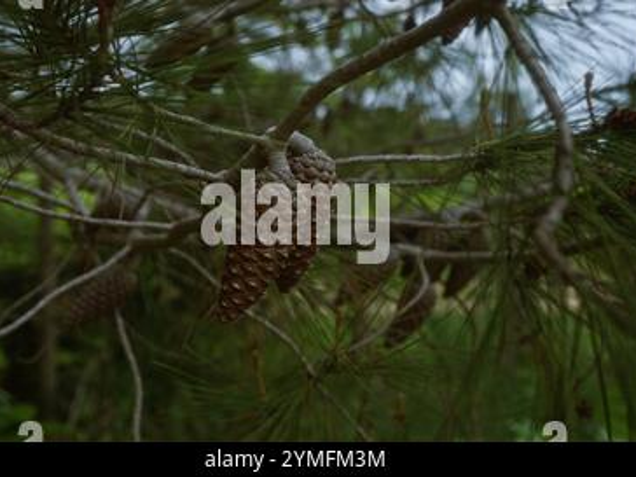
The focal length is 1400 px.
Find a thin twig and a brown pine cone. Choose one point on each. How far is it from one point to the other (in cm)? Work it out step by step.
Thin twig: pixel (404, 159), depth: about 87.4 cm
Brown pine cone: pixel (247, 273), depth: about 80.6 cm
Offset in the image plane: about 11.8 cm
Depth offset = 87.4 - 80.6 = 6.8 cm
Total distance = sqrt(offset in the image plane^2 + depth offset^2) = sqrt(11.8^2 + 6.8^2) = 13.6 cm
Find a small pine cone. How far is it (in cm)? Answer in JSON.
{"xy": [304, 252], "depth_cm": 83.8}
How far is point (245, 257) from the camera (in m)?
0.802
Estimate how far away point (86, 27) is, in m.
0.793
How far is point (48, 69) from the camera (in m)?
0.834
